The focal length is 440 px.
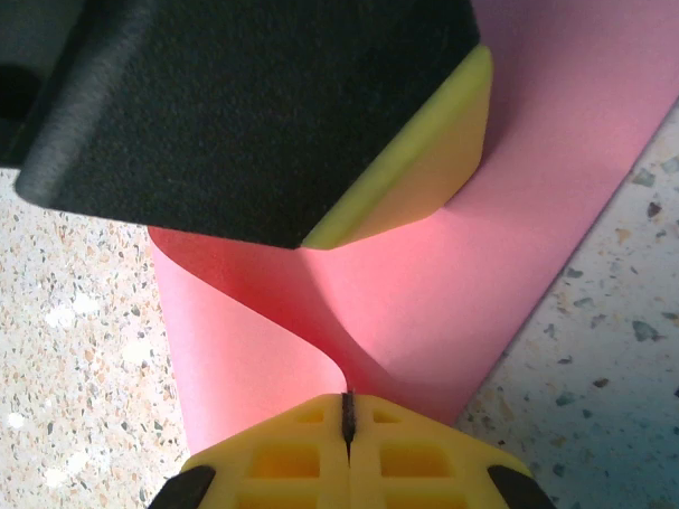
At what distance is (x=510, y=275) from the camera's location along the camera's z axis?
0.283 feet

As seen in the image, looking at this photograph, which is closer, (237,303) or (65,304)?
(237,303)

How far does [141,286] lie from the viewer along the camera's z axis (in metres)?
0.145

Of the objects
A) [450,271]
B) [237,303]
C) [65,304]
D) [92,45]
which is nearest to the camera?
[92,45]

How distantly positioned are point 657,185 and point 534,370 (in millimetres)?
40

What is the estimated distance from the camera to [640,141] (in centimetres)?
7.5

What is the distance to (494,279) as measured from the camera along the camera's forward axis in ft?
0.288

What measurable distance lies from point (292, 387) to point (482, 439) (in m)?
0.046

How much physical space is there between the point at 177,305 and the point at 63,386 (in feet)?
0.271

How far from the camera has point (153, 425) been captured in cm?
14.1

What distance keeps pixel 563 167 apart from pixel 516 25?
0.031 m

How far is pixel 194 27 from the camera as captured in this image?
4.2 cm

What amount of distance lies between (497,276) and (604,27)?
50mm

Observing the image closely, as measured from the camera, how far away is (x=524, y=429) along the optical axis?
0.277ft

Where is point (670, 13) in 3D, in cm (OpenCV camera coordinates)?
(5.7, -4.1, 7.4)

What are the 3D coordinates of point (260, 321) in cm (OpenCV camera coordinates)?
(-2.1, 1.7, 11.4)

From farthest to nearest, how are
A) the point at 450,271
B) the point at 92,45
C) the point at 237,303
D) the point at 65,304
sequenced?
the point at 65,304
the point at 237,303
the point at 450,271
the point at 92,45

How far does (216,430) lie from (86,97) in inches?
3.94

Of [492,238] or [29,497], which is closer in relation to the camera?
[492,238]

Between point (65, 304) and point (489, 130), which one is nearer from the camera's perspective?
point (489, 130)

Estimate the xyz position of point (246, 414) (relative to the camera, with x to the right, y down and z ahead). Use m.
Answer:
(-0.025, 0.042, 0.116)

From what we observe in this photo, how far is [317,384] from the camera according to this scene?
10.7 centimetres

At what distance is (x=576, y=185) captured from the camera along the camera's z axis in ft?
0.264
